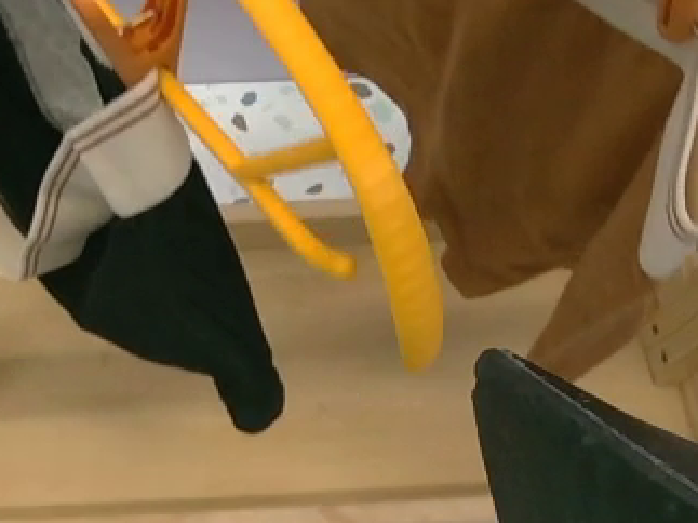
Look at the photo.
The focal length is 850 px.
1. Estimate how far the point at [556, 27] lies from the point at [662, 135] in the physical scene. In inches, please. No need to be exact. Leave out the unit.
3
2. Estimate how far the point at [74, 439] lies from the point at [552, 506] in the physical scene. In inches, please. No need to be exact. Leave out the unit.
21
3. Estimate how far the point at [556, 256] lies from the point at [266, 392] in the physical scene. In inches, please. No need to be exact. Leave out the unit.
6
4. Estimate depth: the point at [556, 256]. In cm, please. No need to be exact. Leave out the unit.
44
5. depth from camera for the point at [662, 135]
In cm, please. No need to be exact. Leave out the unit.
30
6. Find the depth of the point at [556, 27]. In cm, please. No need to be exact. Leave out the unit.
34
